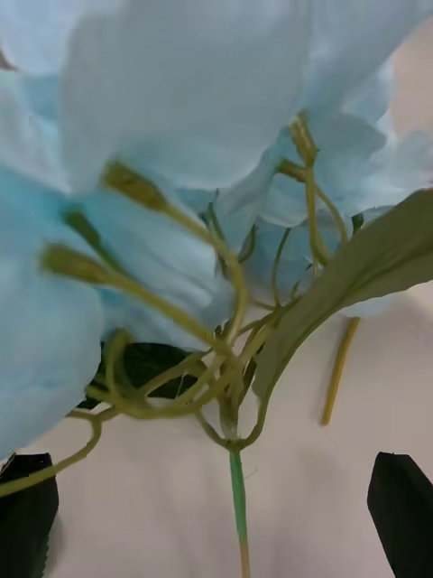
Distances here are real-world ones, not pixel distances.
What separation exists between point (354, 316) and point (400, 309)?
20mm

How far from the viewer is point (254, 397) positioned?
15.0cm

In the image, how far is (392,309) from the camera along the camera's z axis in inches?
5.83

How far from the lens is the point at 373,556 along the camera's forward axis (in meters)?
0.15

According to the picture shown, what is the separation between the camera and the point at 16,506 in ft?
0.27

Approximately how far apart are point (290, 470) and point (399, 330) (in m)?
0.08

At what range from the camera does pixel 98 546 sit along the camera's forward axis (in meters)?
0.15

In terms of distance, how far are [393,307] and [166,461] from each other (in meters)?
0.12

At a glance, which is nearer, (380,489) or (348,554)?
(380,489)

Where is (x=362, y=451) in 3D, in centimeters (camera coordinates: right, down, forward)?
(6.4, 7.0, 15.2)

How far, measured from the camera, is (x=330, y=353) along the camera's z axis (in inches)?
5.86

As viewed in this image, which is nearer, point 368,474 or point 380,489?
point 380,489

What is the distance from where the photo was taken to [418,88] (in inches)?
5.61

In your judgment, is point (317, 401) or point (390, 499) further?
point (317, 401)

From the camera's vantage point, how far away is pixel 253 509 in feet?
0.50

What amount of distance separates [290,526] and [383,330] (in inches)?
3.74

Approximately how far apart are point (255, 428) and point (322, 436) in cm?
2.9

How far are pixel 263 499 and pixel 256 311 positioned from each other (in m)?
0.08

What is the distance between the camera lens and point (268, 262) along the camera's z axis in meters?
0.14

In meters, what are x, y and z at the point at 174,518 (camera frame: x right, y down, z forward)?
(-0.017, 0.100, 0.152)

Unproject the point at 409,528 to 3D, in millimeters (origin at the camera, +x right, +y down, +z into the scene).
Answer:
(47, 58, 85)
